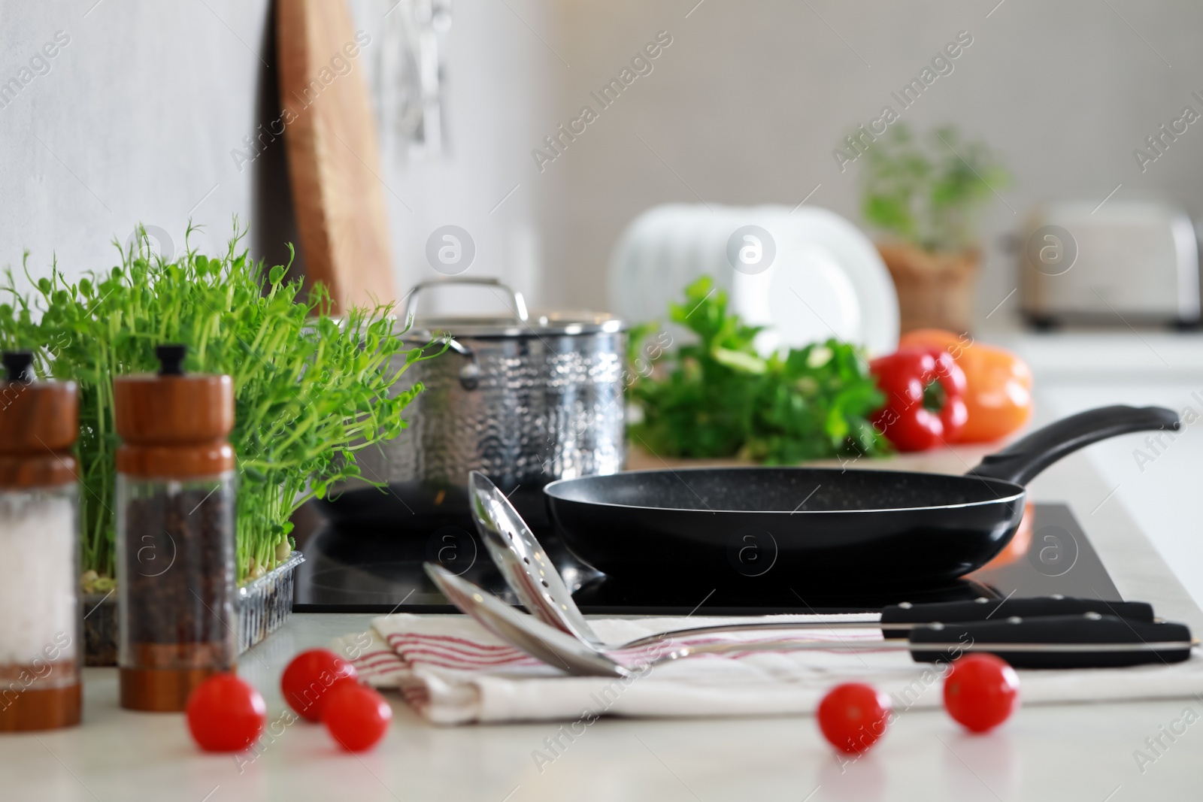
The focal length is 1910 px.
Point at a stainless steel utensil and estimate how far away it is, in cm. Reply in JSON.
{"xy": [924, 641], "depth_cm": 89.1}
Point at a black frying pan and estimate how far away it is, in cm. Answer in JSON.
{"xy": [818, 512], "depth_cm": 102.2}
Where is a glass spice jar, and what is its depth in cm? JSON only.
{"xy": [174, 533], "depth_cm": 82.8}
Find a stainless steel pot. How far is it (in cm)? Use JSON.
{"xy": [505, 401], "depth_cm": 120.2}
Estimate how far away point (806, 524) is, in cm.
102.7
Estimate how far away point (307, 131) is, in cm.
149.9
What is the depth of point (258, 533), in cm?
94.7
